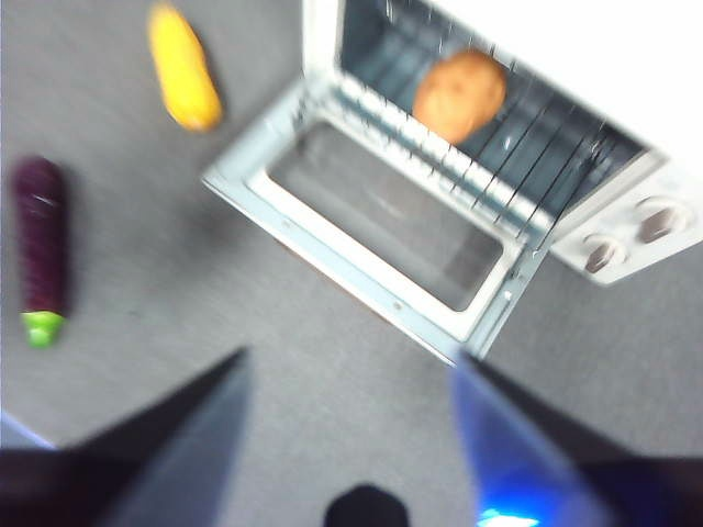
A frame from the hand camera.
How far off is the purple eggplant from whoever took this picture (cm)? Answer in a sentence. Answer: Measured from the camera, the purple eggplant is 41.9 cm away.
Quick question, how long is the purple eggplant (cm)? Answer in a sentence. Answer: Judging from the image, the purple eggplant is about 16.7 cm long.
